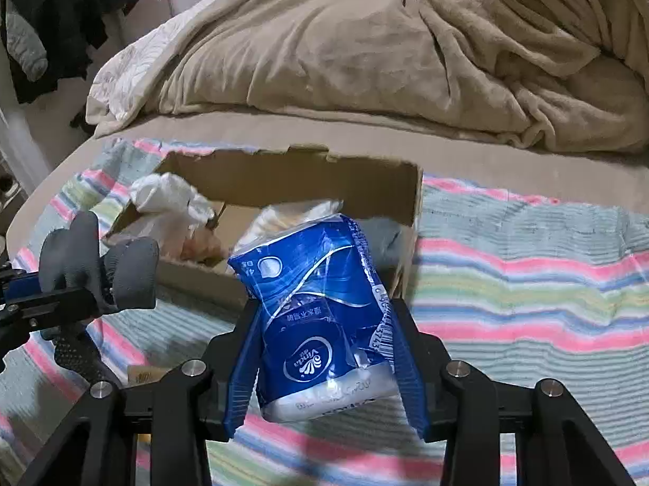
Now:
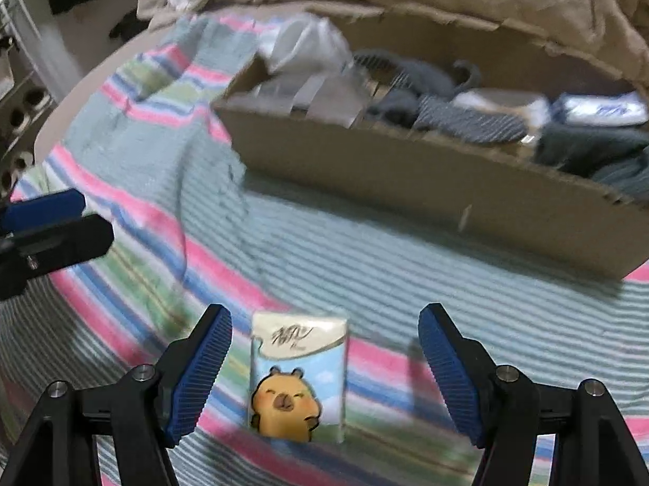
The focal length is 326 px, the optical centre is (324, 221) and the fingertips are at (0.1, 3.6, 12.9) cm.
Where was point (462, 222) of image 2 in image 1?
[243, 306]
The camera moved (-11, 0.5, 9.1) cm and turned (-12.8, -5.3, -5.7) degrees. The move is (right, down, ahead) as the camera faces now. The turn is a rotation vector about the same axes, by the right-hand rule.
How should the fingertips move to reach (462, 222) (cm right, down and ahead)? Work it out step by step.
Same point in image 1: (243, 306)
Lens distortion: too large to triangulate
Estimated depth ≈ 15.8 cm
Right of the camera ≈ 7.1 cm
Down from the camera ≈ 0.0 cm
From the fingertips = (right, down, depth) - fingertips = (7.1, 0.0, 15.8) - (0.1, 3.6, 12.9) = (7.0, -3.6, 2.9) cm
Between the fingers? no
